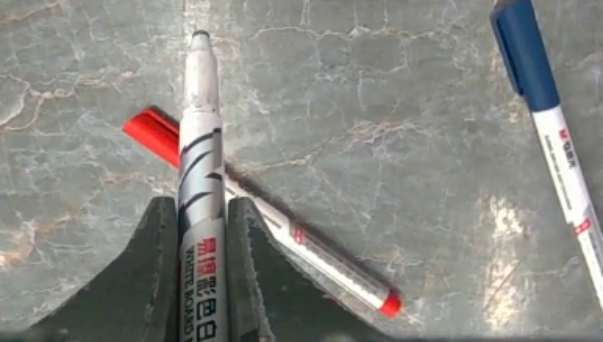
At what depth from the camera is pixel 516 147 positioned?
275mm

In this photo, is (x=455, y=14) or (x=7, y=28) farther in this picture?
(x=7, y=28)

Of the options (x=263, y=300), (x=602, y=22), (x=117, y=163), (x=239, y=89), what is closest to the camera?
(x=263, y=300)

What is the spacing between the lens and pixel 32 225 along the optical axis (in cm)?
32.5

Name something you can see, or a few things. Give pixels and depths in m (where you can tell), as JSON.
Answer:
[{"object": "white marker", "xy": [199, 108], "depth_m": 0.155}, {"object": "red pen", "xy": [305, 252]}]

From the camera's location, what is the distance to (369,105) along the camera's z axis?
279mm

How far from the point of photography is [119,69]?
0.955 ft

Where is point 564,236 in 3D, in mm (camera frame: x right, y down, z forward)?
(103, 25, 284)

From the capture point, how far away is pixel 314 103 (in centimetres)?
28.2

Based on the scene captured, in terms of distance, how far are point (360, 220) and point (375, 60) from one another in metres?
0.069

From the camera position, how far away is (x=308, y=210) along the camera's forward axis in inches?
11.72

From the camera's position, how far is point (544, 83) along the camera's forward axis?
256 mm

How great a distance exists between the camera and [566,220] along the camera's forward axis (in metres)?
0.281

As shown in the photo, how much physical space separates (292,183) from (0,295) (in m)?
0.172

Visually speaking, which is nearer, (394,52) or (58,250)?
(394,52)

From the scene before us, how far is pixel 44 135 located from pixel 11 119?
0.73 inches

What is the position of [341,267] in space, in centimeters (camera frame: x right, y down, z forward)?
(1.6, 4.1, 29.6)

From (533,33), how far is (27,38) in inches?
8.36
